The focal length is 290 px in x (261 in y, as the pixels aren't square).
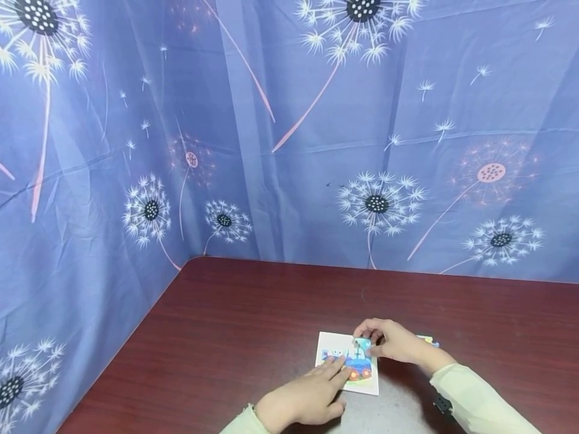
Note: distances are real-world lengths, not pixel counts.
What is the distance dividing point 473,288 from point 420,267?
0.117 metres

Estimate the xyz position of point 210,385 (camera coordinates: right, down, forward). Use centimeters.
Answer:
(-14.2, 33.8, 51.5)

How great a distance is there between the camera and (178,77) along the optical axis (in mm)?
545

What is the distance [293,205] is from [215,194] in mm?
192

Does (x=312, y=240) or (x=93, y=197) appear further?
(x=312, y=240)

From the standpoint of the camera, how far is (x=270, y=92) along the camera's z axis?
51.4 cm

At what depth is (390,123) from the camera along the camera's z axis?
49.1cm

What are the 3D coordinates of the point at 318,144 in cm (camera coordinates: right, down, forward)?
(5.6, -15.5, 54.8)

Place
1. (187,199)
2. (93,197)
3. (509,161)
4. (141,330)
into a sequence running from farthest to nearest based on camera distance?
(187,199) > (141,330) > (509,161) > (93,197)

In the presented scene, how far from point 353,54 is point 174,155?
451 mm

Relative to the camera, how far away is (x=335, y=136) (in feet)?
1.747

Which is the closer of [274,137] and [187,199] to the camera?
[274,137]

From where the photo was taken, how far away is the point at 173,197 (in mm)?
716

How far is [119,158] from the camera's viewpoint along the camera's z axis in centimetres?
51.0

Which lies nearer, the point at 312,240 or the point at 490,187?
the point at 490,187

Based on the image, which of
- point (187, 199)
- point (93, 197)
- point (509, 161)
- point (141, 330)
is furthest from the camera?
point (187, 199)

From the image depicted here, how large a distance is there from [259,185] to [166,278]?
36.1 cm

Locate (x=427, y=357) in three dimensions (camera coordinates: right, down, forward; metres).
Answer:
(0.206, 0.233, 0.432)

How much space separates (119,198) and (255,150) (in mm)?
276

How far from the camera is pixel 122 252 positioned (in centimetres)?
54.1

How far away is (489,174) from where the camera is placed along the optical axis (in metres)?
0.533

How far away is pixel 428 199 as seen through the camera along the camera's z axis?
0.581 m

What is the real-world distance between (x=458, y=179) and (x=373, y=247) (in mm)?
242
